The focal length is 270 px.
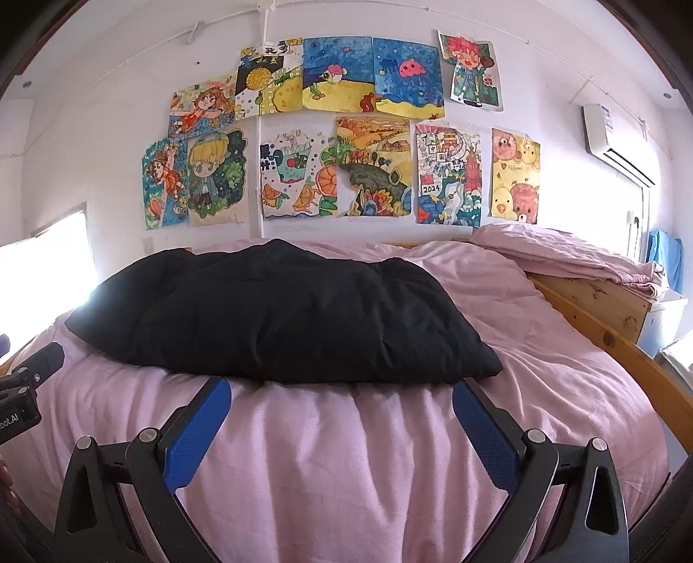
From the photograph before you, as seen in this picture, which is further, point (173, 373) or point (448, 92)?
point (448, 92)

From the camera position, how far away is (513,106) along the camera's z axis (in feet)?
2.259

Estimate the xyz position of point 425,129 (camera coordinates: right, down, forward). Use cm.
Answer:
(29.4, -61.3, 76.3)

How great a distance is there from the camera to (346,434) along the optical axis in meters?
0.191

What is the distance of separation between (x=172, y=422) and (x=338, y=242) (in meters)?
0.845

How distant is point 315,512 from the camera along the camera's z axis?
0.123 metres

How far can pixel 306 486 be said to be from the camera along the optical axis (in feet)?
0.464

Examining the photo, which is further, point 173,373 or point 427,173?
point 427,173

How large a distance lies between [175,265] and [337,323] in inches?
11.62

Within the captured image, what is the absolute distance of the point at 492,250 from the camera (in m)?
0.603

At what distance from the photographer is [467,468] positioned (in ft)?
0.489

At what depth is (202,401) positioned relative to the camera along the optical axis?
9.0cm

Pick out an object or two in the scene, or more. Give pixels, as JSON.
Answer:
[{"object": "air conditioner", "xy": [615, 143]}]

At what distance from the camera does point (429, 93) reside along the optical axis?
2.289ft

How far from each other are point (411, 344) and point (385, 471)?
0.109 metres

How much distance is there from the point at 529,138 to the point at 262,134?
106.5cm

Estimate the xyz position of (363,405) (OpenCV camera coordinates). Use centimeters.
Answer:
(1.8, 9.3, 22.6)

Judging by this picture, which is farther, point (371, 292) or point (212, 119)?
point (212, 119)
